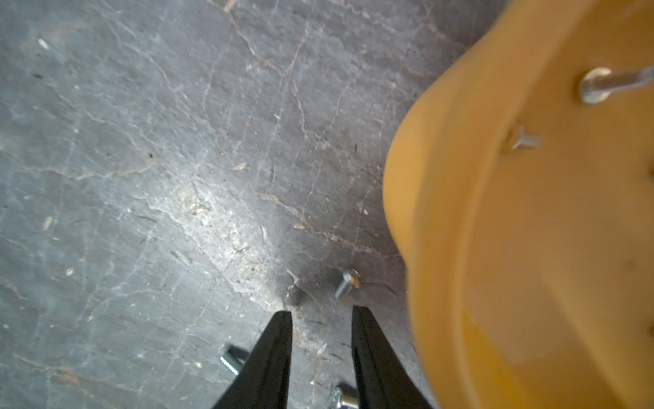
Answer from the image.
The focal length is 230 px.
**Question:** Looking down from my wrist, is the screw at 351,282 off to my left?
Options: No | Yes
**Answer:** No

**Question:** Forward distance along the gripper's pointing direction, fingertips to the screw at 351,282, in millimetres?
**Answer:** 14 mm

